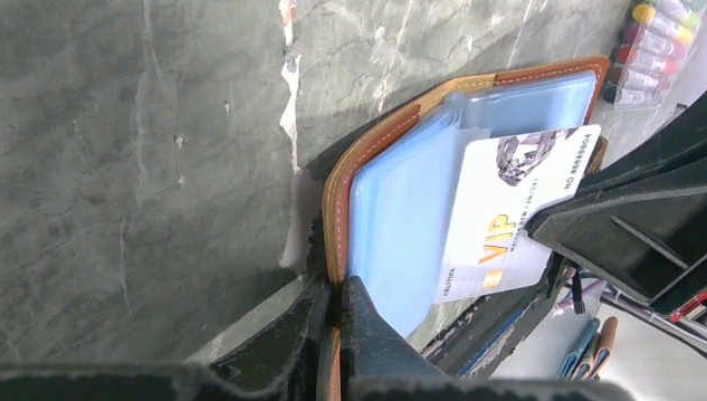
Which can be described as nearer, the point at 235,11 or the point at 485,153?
the point at 235,11

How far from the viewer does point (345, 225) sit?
0.138 metres

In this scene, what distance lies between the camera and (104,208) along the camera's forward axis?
0.323 feet

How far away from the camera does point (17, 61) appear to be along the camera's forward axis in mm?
79

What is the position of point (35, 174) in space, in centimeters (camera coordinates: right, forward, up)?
(-5.7, 8.7, 0.5)

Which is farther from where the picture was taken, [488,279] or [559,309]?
[559,309]

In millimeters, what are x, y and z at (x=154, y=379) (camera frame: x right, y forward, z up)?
(-14, 34, -13)

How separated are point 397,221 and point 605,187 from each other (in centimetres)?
10.1

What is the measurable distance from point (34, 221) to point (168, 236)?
0.028 meters

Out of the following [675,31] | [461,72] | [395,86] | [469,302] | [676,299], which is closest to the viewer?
[395,86]

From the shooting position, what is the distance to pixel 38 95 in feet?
0.271

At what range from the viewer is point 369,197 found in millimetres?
137

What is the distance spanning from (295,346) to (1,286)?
0.184ft

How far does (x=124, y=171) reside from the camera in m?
0.099

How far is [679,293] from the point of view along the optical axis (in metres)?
0.211

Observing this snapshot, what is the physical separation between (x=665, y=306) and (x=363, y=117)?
0.170 metres

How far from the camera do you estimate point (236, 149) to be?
117 millimetres

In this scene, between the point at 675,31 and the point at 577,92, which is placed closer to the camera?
the point at 577,92

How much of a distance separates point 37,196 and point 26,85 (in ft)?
0.066

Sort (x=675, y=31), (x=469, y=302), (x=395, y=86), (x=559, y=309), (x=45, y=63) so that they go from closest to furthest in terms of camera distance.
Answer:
(x=45, y=63)
(x=395, y=86)
(x=469, y=302)
(x=675, y=31)
(x=559, y=309)

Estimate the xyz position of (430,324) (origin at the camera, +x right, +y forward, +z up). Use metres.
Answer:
(0.042, 0.258, -0.067)

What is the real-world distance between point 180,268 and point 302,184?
41 millimetres

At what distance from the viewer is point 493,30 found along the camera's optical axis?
0.186 m
